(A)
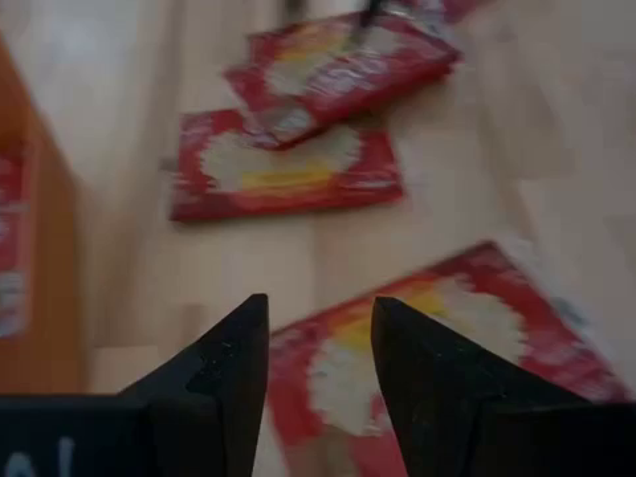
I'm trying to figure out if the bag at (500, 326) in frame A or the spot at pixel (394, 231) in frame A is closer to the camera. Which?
The bag at (500, 326) in frame A.
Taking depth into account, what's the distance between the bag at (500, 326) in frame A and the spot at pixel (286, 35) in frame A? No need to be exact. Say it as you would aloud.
Eleven inches.
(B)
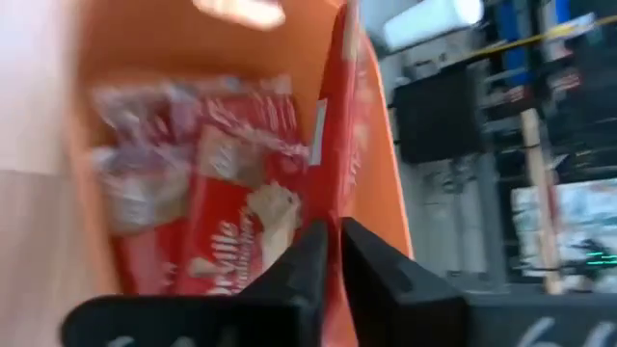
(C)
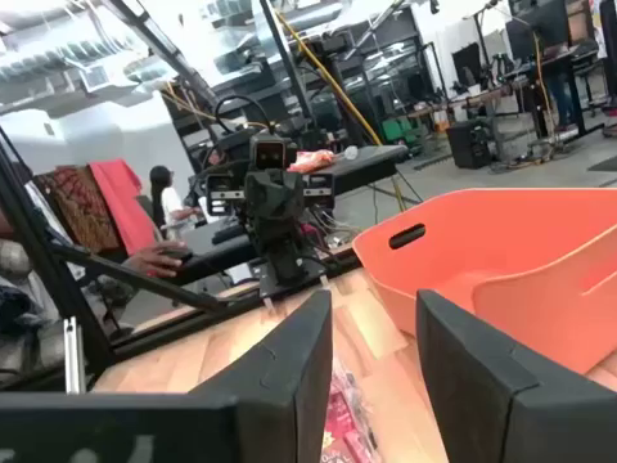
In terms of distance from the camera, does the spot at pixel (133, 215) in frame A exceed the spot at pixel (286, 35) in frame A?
Nope.
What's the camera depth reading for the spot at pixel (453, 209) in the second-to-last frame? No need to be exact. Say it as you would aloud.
One hundred eight inches.
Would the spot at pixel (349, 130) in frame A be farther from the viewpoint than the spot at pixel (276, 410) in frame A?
Yep.
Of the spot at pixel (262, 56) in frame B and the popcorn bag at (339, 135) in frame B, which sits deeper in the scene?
The spot at pixel (262, 56) in frame B.
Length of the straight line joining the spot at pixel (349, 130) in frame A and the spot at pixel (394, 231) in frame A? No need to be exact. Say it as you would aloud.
Three inches.
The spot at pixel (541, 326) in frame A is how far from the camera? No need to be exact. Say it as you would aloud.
Nine inches.
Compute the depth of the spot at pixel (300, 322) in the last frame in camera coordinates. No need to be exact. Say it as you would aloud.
Three inches.
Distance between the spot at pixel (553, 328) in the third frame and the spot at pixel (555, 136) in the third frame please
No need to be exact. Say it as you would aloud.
One hundred sixty-six inches.
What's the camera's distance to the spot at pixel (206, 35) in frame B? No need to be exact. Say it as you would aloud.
Seven inches.
